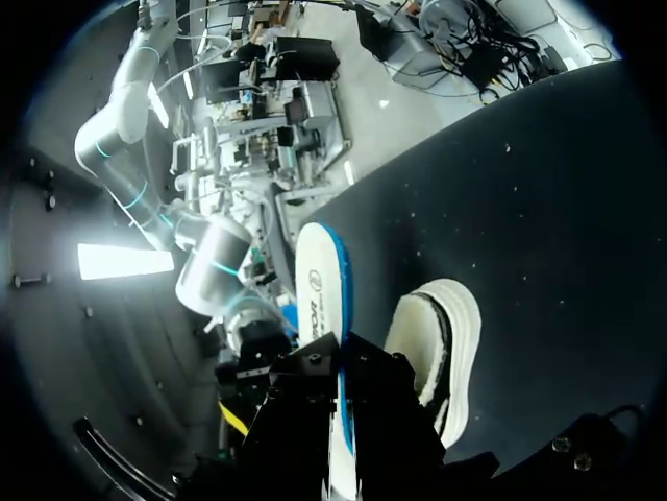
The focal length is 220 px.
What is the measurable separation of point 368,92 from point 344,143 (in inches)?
19.28

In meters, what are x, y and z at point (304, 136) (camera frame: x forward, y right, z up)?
(1.982, -0.352, 1.220)

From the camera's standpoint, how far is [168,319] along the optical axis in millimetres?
2890

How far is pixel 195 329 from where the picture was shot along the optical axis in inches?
153.80

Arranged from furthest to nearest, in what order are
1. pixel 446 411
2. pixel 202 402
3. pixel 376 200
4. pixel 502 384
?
pixel 202 402, pixel 376 200, pixel 446 411, pixel 502 384

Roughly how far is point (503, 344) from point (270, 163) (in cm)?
362.0

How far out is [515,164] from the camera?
107 millimetres

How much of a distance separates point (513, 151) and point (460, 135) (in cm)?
5.1

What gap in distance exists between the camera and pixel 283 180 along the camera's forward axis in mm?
3104

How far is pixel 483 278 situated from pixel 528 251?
0.052 m

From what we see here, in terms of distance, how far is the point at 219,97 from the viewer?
1462mm

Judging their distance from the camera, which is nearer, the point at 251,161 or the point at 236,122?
the point at 236,122

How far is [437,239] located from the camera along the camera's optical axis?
202mm

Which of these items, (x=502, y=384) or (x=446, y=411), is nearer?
(x=502, y=384)

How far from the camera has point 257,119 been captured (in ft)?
5.474

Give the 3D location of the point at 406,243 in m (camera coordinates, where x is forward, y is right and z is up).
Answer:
(0.247, 0.078, 0.015)

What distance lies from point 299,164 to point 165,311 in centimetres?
334.0

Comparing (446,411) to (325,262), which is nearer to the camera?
(325,262)

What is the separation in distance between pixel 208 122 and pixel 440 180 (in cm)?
194.3

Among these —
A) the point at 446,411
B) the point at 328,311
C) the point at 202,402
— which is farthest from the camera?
the point at 202,402

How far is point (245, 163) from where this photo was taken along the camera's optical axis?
3157 mm

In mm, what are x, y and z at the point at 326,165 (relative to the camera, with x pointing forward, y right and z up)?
(2017, -125, 886)

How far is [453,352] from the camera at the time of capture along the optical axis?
158 mm
